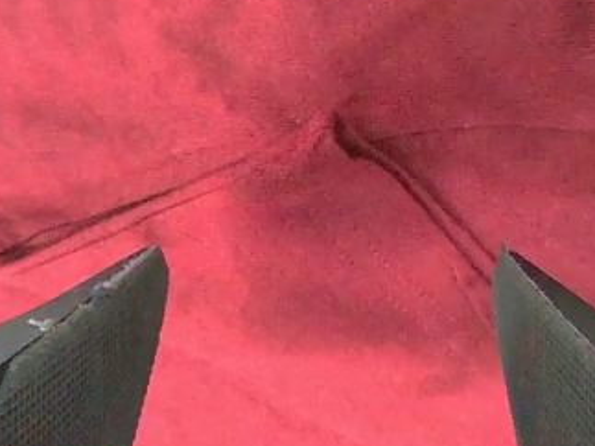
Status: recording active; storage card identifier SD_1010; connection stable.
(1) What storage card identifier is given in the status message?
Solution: SD_1010
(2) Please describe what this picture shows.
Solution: The picture shows a close view of red fabric with raised folds or seams meeting near the upper middle, with a dark grey, textured gripper finger at each lower corner.
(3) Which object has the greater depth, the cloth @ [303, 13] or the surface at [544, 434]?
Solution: the cloth @ [303, 13]
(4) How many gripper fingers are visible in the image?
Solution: Two gripper fingers are visible.
